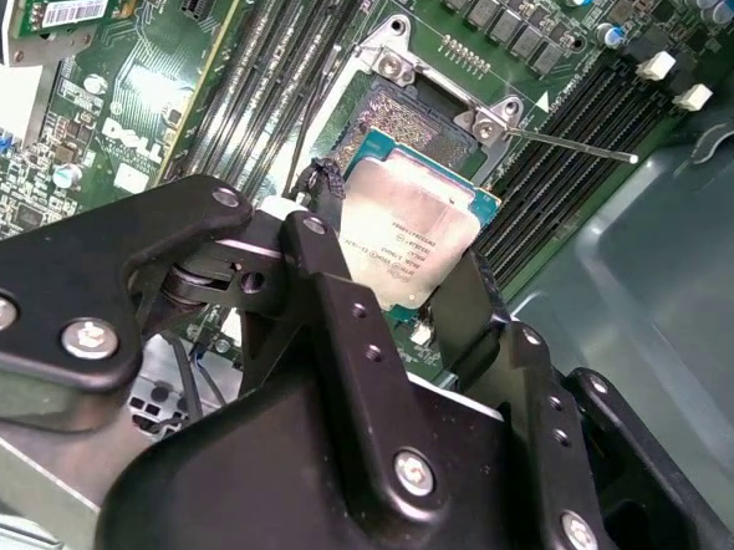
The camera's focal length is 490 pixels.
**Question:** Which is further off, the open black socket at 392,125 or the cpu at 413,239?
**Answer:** The open black socket

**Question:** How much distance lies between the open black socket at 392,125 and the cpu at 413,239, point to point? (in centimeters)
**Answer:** 7.2 centimetres

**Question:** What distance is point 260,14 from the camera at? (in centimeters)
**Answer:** 18.1 centimetres

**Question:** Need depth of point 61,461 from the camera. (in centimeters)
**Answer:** 5.8 centimetres

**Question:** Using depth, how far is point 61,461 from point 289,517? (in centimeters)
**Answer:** 2.8 centimetres

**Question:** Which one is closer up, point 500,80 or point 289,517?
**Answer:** Point 289,517

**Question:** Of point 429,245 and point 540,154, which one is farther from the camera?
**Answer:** Point 540,154

